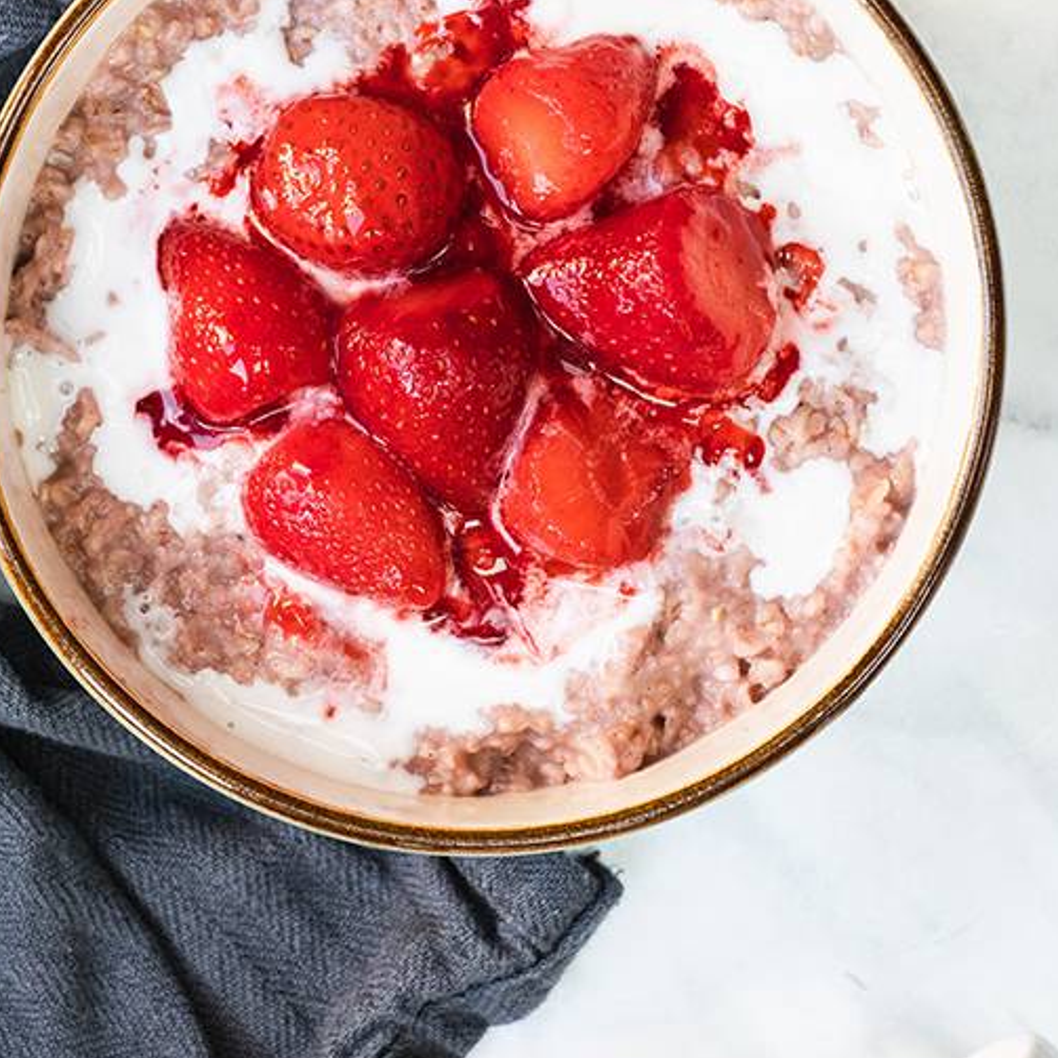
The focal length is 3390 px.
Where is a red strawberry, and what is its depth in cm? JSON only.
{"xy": [665, 291], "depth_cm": 50.2}
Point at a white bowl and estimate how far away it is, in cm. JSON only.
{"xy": [939, 446], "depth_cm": 52.0}
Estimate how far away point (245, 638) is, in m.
0.529
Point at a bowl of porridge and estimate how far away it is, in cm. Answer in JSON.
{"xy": [474, 335], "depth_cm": 51.3}
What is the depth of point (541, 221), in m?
0.518
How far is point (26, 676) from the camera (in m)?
0.556
